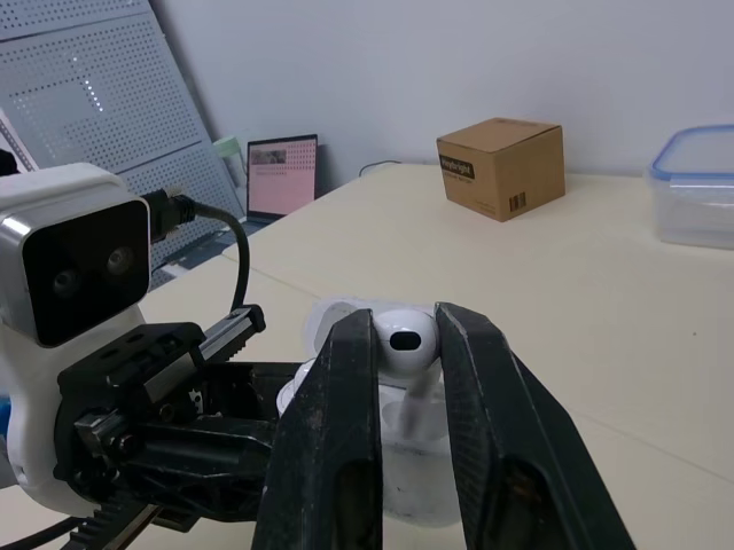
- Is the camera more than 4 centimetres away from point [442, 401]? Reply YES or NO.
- YES
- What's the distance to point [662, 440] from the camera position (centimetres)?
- 28.2 centimetres
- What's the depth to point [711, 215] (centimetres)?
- 44.2 centimetres
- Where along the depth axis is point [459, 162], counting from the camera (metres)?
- 0.642 metres
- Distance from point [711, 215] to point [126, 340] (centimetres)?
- 52.0 centimetres
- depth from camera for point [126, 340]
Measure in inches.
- 5.8 inches
